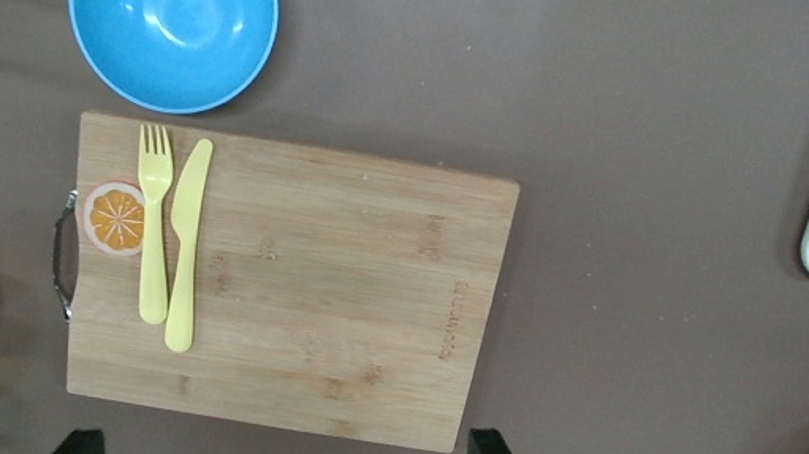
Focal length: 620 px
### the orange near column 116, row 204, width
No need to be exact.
0.05 meters

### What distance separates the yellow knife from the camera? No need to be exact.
0.46 meters

